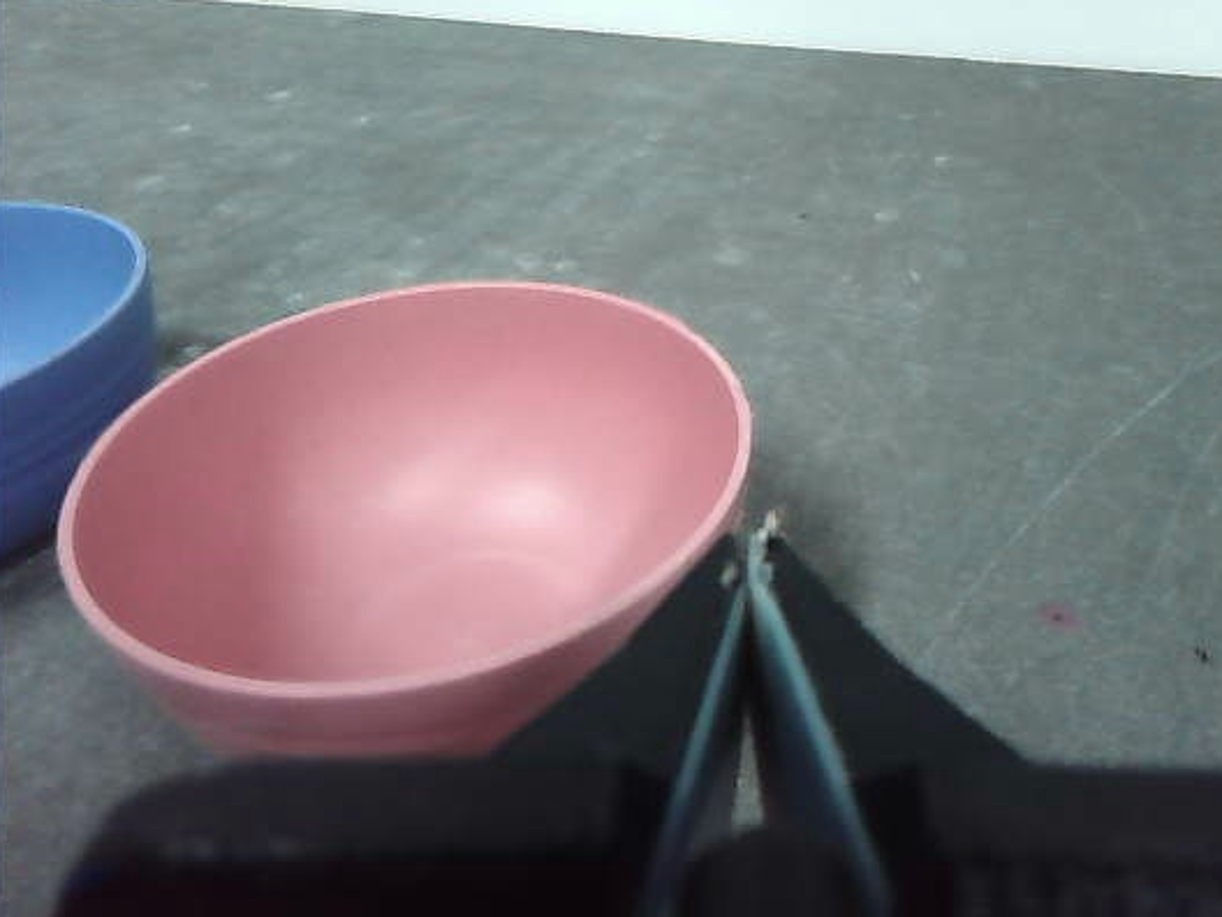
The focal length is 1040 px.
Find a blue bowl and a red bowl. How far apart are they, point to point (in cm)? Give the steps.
Blue bowl: pixel (70, 269), depth ~ 35.5 cm
Red bowl: pixel (385, 522), depth ~ 30.5 cm
Gap across the image ~ 14.6 cm
Depth gap = 35.5 - 30.5 = 5.0 cm
Total distance = sqrt(gap across the image**2 + depth gap**2) = sqrt(14.6**2 + 5.0**2) = 15.4 cm
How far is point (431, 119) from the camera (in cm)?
65.1
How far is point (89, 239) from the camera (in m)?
0.347
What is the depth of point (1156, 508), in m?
0.335
